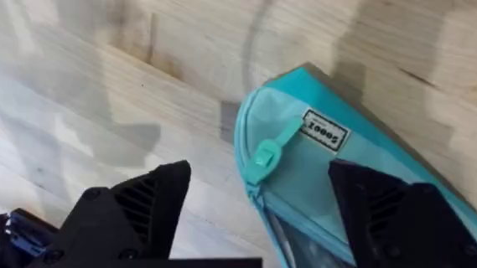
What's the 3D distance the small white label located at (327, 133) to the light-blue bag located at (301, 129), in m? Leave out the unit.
0.02
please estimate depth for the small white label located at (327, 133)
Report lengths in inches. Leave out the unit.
8
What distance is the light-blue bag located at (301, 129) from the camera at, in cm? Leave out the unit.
21
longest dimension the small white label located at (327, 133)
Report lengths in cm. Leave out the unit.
3
